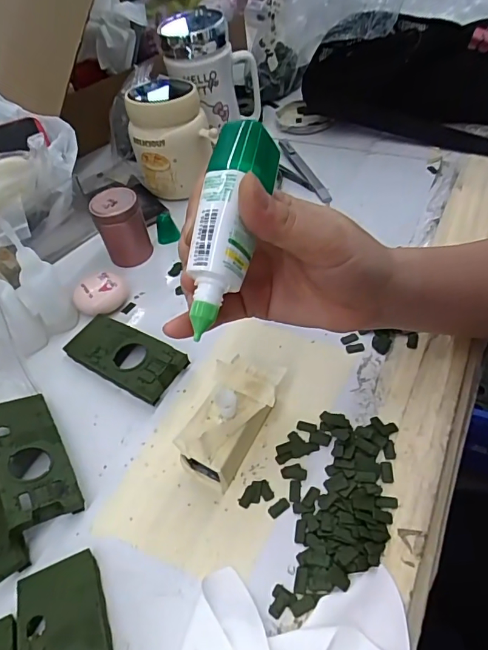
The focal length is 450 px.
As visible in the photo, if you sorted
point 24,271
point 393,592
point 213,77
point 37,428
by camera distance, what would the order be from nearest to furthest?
point 393,592, point 37,428, point 24,271, point 213,77

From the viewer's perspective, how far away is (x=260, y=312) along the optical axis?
0.27m

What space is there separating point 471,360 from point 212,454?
0.701 ft

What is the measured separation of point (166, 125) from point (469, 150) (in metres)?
0.35

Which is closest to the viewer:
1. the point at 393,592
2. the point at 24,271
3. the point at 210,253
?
the point at 210,253

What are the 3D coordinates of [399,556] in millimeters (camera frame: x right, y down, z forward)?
(92, 138, 270)

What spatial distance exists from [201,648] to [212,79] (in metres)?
0.52

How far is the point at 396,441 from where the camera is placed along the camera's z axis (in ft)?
1.03

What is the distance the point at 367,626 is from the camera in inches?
9.69

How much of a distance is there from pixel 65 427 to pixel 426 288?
0.903 ft

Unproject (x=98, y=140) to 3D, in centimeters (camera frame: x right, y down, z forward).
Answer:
(-20.1, -25.5, 62.9)

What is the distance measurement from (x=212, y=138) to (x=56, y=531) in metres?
0.38

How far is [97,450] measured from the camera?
13.19 inches

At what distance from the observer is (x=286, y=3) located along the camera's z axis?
0.62m

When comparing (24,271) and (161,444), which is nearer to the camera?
(161,444)

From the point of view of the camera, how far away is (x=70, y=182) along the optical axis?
0.45 metres

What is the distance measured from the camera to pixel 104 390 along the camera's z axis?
371 mm

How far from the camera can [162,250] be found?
480mm

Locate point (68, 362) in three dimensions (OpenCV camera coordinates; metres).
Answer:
(-0.151, 0.033, 0.391)

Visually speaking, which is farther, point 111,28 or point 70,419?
point 111,28

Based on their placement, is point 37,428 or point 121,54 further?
point 121,54

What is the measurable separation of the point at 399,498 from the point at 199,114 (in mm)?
412

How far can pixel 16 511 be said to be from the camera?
0.28m
